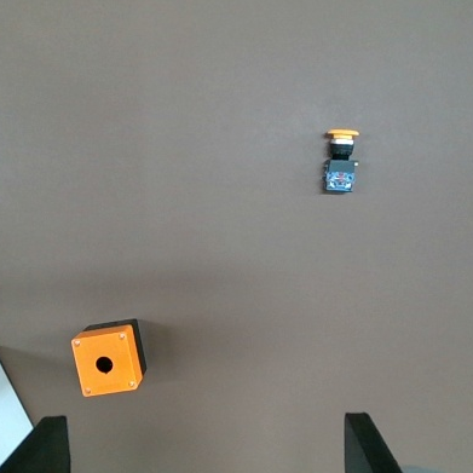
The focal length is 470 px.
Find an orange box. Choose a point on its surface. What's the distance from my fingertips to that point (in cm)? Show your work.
Where the fingertips would meet: pixel (206, 422), depth ≈ 16.4 cm
Orange box: pixel (109, 358), depth ≈ 58.8 cm
Ahead = object depth − fingertip depth = 58.8 − 16.4 = 42.4 cm
Right of the fingertips ≈ -15.0 cm
Down from the fingertips ≈ 7.4 cm
Distance = √(ahead² + right² + down²) = √(42.4² + (-15.0)² + 7.4²) = 45.6 cm
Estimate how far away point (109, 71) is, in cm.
60.2
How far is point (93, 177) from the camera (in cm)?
62.0
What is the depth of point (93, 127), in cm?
61.1
